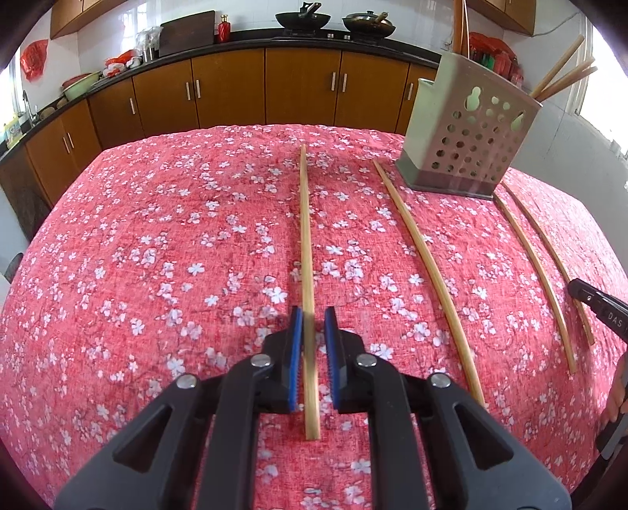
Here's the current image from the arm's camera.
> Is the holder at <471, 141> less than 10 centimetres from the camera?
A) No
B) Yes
A
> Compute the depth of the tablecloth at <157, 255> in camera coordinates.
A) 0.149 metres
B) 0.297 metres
A
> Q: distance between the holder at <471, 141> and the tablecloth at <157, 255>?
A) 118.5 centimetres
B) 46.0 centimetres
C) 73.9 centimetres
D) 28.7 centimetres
D
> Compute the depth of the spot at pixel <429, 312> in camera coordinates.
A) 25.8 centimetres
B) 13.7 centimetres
B
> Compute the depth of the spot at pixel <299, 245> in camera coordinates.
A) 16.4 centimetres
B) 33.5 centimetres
A
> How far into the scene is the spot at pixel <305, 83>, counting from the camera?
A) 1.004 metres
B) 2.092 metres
A
